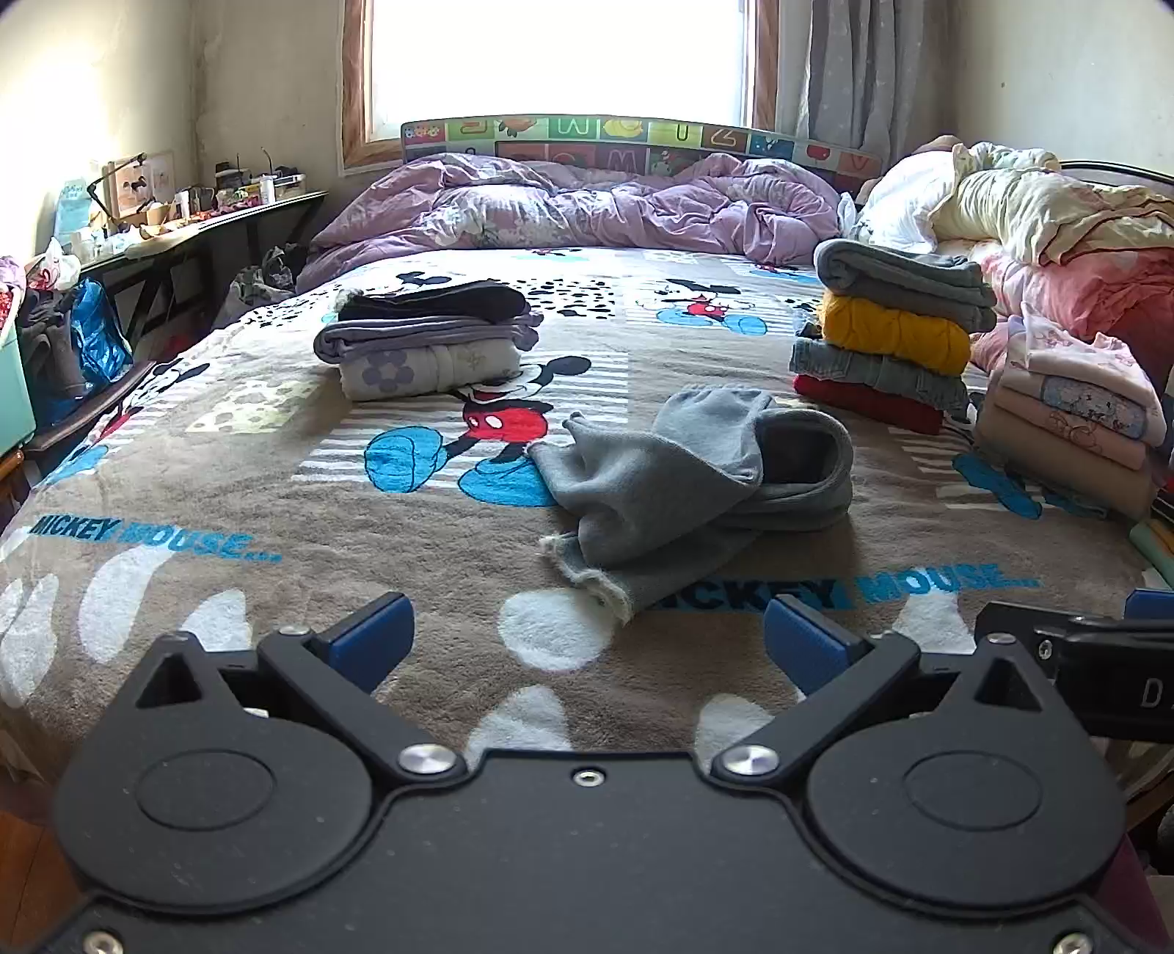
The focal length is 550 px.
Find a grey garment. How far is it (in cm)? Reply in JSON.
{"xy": [666, 501], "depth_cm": 34.1}
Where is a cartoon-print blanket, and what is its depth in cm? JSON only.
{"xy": [238, 501], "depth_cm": 40.7}
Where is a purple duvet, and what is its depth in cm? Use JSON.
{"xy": [764, 210], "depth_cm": 142.1}
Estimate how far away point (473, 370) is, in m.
0.604
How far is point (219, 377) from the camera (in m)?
0.656
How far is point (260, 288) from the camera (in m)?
1.500
